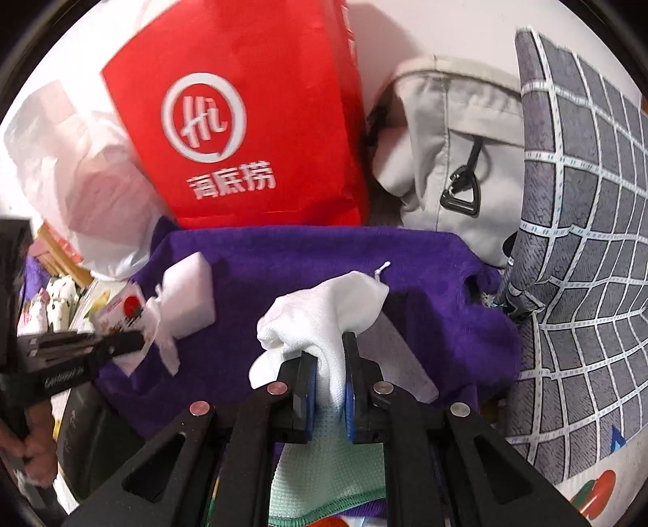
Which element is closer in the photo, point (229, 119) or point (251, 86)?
point (251, 86)

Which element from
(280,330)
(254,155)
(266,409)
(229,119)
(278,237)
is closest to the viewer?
(266,409)

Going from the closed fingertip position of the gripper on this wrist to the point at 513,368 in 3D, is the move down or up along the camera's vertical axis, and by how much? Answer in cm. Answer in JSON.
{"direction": "down", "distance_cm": 2.2}

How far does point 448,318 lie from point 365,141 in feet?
0.566

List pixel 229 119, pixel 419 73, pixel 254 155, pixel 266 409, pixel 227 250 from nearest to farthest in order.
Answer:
pixel 266 409 < pixel 419 73 < pixel 229 119 < pixel 254 155 < pixel 227 250

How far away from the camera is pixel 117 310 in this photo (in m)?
0.152

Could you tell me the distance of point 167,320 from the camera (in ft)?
0.618

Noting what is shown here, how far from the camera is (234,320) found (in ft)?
0.700

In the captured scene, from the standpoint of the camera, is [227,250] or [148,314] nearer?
[148,314]

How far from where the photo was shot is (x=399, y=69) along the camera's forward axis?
5.44 inches

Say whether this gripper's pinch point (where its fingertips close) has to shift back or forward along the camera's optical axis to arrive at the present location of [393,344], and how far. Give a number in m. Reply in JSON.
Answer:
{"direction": "forward", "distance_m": 0.043}

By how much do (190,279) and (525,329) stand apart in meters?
0.280

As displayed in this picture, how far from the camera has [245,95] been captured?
13.9cm

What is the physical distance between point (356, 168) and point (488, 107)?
4.71 inches

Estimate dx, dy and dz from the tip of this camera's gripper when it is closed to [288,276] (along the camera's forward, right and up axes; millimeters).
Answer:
(104, -40, 36)

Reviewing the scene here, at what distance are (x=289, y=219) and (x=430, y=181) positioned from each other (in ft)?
0.429

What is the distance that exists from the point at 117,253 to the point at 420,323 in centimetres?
36.2

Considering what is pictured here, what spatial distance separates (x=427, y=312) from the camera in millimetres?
182

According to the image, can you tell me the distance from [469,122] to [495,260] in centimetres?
12.1

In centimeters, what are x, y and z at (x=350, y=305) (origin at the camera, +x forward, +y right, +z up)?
(11.3, 0.9, -1.3)

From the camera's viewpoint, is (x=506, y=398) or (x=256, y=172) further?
(x=256, y=172)

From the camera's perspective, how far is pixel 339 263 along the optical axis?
0.744 feet

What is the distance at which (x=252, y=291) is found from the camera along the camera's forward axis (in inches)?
9.08

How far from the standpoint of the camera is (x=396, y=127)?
0.633 feet

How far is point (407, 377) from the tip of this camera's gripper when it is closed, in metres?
0.066

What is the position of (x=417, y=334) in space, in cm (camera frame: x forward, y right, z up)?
(17.6, 6.6, -4.4)

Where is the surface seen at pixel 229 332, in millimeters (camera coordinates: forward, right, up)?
(206, -89, -50)
